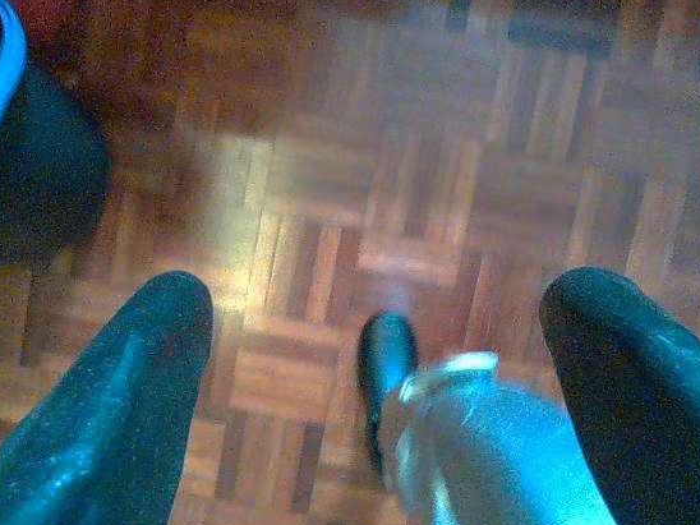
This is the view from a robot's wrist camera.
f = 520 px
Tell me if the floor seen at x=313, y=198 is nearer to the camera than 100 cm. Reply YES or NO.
YES
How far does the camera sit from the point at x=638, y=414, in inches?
about 2.8 in
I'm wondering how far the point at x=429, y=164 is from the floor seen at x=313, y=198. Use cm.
about 14.8 cm
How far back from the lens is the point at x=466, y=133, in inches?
about 25.1 in
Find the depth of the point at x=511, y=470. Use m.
about 0.183 m
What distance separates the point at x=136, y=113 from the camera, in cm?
about 63.5 cm
